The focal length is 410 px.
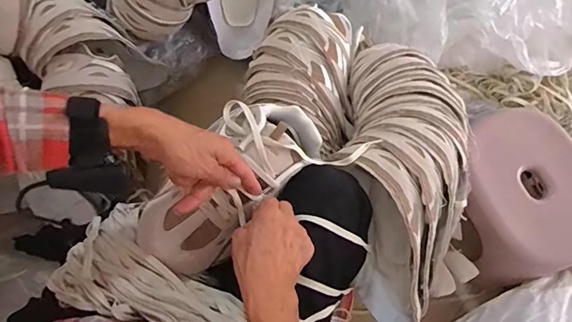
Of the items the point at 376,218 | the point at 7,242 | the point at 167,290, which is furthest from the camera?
the point at 7,242

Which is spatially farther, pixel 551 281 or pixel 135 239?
pixel 551 281

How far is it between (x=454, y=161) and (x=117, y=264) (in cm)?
41.7

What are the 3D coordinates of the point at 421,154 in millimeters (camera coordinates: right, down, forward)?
(169, -8, 505)

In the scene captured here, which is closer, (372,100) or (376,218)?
(376,218)

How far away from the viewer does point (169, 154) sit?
0.39 metres

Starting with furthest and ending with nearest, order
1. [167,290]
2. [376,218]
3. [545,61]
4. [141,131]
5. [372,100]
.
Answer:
[545,61], [372,100], [376,218], [167,290], [141,131]

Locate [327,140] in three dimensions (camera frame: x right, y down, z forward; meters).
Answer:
(0.062, -0.030, 0.606)

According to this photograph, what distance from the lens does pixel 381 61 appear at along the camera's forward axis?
0.66m

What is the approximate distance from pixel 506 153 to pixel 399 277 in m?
0.31

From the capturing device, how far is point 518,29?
28.90 inches

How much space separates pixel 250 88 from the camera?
0.66 meters

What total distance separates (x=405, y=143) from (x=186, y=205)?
0.921 feet

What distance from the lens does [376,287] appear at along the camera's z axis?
0.57m

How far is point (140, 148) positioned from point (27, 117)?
94 mm

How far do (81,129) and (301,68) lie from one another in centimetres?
35.7

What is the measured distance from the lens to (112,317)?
0.42 m

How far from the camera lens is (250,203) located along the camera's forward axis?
470 mm

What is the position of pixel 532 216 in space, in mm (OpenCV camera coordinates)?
(410, 92, 678)

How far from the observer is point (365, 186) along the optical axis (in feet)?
1.93

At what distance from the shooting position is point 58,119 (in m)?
0.34

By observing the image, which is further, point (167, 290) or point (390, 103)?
point (390, 103)

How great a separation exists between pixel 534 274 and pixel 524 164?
0.19m
